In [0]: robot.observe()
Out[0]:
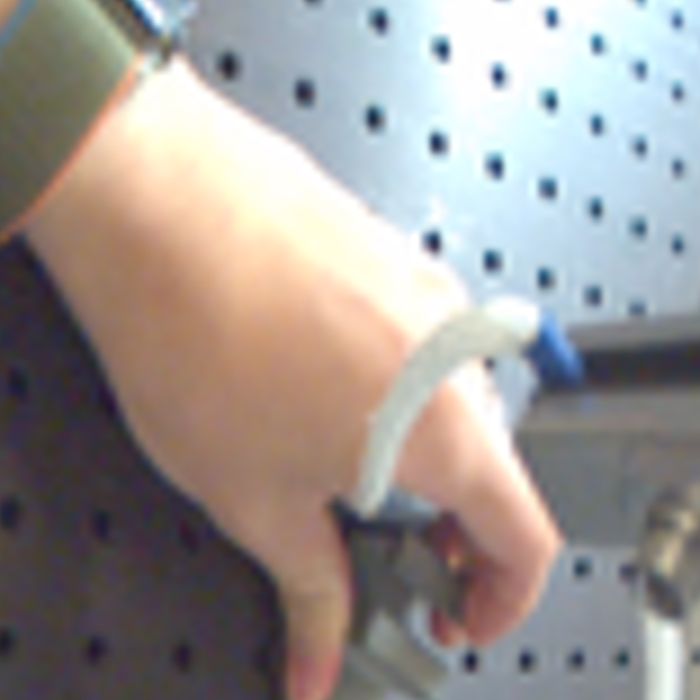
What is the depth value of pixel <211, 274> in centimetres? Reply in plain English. Maybe 19.1 centimeters.
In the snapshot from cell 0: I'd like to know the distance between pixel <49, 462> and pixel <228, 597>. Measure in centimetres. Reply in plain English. approx 5.7 centimeters
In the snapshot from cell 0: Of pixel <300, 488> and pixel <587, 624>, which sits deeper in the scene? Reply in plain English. Pixel <587, 624> lies farther out.
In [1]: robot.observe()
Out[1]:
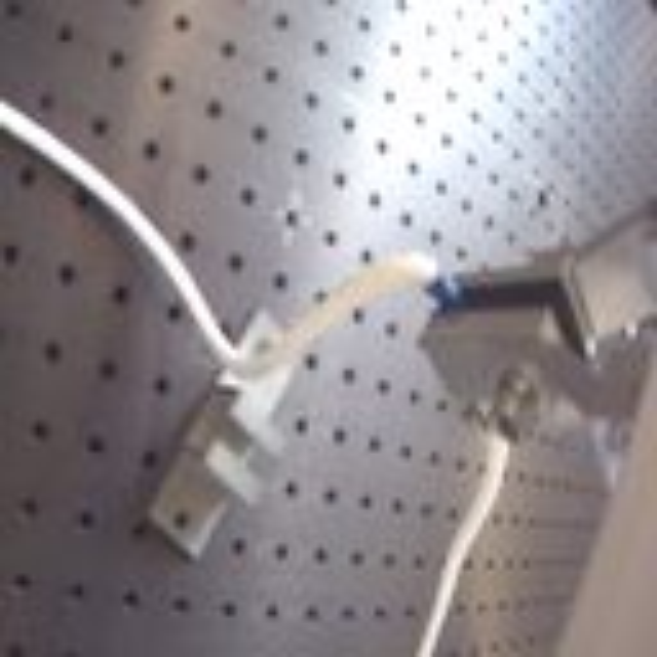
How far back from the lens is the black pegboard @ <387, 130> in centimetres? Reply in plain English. 30.2 centimeters or so.
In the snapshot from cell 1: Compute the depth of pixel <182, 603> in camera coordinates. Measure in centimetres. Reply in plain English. Close to 23.8 centimeters.
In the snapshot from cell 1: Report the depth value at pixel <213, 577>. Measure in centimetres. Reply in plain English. It's 24.2 centimeters away.
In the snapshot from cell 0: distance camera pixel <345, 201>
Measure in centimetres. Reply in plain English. 21.8 centimeters, roughly.
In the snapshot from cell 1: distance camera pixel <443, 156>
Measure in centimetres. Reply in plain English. 32.9 centimeters.
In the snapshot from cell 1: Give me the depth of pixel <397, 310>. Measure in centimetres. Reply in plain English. Looks like 30.6 centimeters.
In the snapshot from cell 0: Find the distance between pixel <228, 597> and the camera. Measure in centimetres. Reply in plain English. That's 25.3 centimeters.
